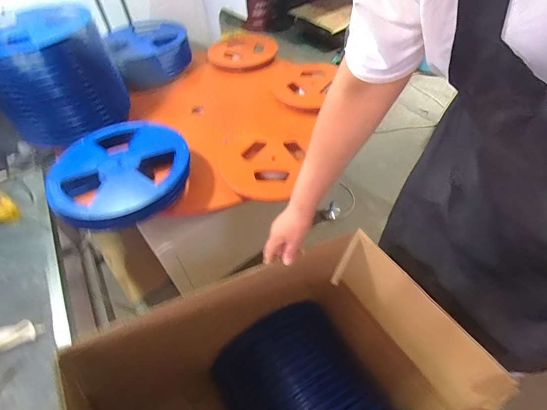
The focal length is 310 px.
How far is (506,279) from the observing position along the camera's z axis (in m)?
0.507

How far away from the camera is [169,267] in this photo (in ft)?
2.658

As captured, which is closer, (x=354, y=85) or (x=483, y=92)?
(x=483, y=92)

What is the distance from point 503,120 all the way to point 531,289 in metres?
0.360

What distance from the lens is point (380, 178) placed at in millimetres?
1650

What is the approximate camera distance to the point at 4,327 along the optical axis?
612 millimetres

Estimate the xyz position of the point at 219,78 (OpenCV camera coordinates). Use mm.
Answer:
(-191, -450, 1115)

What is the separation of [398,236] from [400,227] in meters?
0.019

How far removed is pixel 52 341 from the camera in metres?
0.602

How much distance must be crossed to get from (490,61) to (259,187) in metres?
0.554

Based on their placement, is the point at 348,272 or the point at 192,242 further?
the point at 192,242

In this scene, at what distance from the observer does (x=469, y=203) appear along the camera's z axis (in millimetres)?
518

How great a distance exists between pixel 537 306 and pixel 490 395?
16.3cm

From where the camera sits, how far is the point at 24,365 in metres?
0.577

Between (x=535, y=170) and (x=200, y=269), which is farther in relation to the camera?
(x=200, y=269)

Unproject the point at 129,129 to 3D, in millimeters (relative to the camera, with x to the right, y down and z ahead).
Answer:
(-380, -199, 831)

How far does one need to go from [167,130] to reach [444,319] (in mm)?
736

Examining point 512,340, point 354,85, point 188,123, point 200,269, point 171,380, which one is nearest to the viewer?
point 354,85

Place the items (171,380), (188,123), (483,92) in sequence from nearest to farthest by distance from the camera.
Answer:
(483,92) → (171,380) → (188,123)

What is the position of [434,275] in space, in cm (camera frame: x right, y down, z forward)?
(30.8, 13.6, 60.4)

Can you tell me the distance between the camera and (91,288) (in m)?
1.128

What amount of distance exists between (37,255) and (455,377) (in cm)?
90.8

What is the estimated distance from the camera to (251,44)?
1.281 meters
